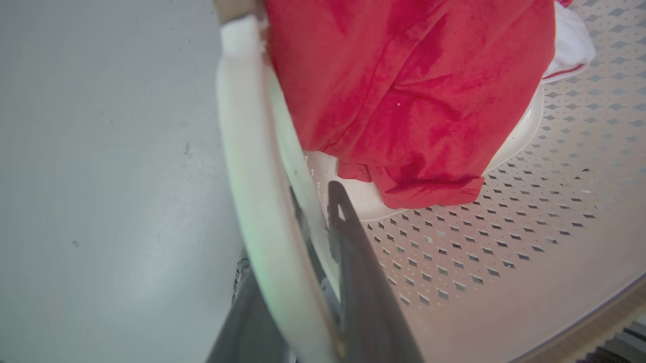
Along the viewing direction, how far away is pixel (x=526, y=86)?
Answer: 18.5 cm
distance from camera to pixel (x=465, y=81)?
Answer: 17.9 cm
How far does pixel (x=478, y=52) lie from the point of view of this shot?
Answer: 16.8 cm
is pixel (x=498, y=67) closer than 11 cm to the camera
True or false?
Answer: false
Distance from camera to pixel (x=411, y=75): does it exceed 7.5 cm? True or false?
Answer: true
